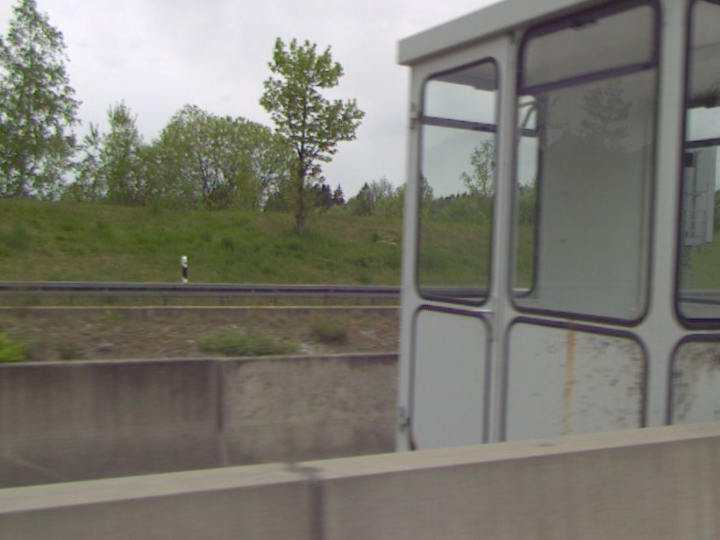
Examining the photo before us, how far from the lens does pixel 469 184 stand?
5630 cm

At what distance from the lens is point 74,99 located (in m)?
36.7

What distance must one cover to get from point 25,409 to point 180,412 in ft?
3.22

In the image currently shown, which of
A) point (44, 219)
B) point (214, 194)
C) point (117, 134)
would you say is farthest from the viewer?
point (214, 194)

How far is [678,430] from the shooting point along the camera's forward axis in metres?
3.69

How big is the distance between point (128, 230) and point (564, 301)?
23.9 metres

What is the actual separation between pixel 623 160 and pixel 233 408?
3372 millimetres

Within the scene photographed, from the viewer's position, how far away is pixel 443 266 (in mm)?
30762

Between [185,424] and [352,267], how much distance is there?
23188mm

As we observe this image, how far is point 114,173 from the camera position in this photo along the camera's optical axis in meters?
36.2

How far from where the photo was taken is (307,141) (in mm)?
30688

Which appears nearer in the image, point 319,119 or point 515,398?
point 515,398

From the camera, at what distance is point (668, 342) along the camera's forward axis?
3613 mm

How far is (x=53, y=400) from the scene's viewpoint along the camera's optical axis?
5.70 meters

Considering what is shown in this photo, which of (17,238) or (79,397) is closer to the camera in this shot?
(79,397)

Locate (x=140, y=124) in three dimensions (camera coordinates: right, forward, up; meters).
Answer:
(-8.71, 35.13, 5.55)

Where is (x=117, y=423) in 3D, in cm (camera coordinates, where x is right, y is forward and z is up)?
(-162, 586, -99)

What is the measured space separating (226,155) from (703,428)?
1522 inches

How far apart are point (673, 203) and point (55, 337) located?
15.7ft

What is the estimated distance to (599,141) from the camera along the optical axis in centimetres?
624

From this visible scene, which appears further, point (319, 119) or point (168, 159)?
point (168, 159)

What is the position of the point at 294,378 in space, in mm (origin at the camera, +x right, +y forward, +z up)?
(-485, 6456, -775)

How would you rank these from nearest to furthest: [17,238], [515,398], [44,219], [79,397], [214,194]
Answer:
[515,398] → [79,397] → [17,238] → [44,219] → [214,194]
